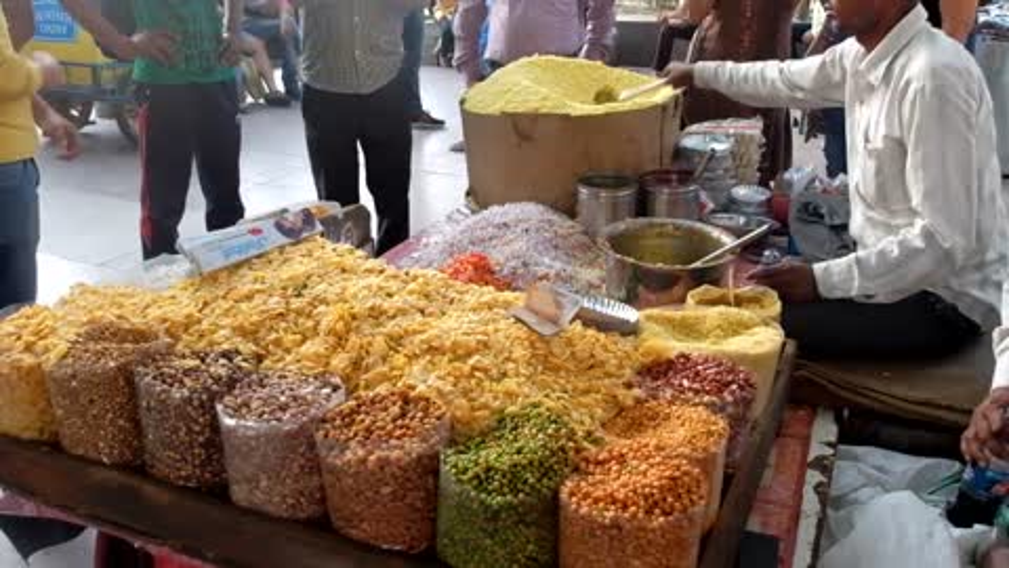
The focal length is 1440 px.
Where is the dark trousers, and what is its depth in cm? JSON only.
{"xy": [879, 329], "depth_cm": 296.6}
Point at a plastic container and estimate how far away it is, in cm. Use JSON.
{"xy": [276, 451], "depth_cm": 209.7}
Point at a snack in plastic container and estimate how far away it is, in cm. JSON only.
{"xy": [383, 468], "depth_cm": 203.8}
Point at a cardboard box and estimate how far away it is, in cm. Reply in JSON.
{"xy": [562, 152], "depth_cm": 327.9}
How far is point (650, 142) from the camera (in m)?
3.330
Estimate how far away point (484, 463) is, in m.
2.023
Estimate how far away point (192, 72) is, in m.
3.973
